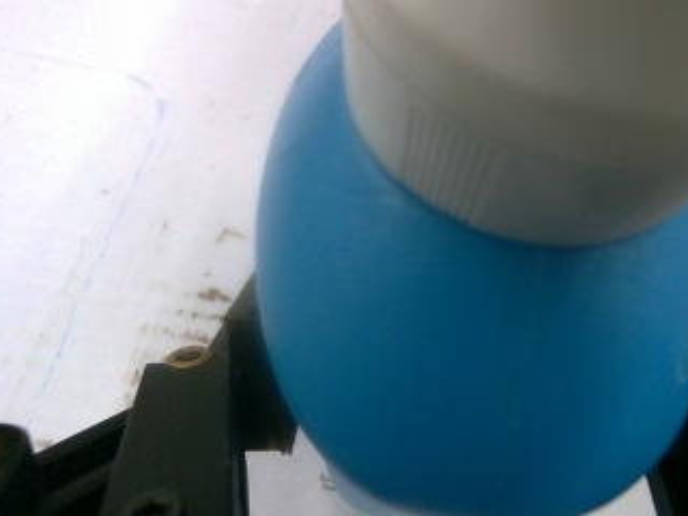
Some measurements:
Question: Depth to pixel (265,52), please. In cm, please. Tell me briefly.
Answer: It's roughly 28.7 centimeters from the lens.

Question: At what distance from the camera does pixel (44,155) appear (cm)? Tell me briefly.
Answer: 26.2 centimeters from the camera.

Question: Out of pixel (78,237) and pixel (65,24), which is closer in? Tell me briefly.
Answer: Pixel (78,237) sits closer.

